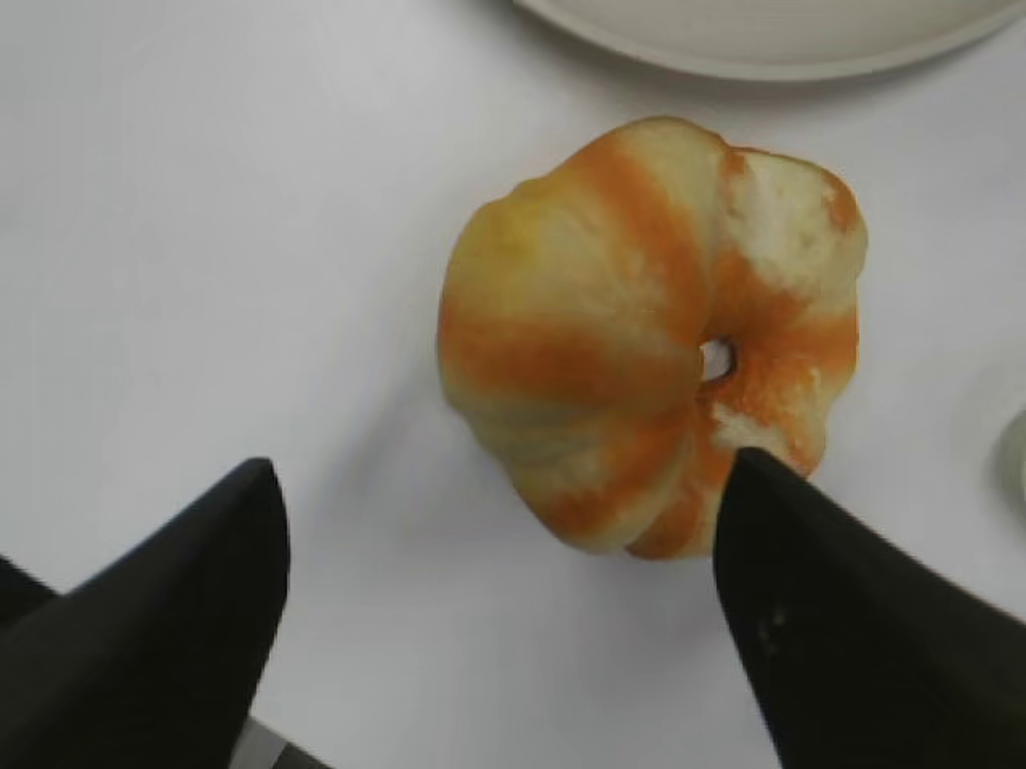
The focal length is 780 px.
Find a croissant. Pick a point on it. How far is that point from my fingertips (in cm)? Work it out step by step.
Where the fingertips would meet: at (509, 520), depth ≈ 12.1 cm
Croissant: at (642, 337), depth ≈ 13.2 cm
Ahead = object depth − fingertip depth = 13.2 − 12.1 = 1.1 cm
Right of the fingertips ≈ 2.2 cm
Down from the fingertips ≈ -2.8 cm
Distance = √(ahead² + right² + down²) = √(1.1² + 2.2² + (-2.8)²) = 3.7 cm
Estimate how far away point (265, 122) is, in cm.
17.8
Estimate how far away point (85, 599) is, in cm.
8.1
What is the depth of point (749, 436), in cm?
15.3
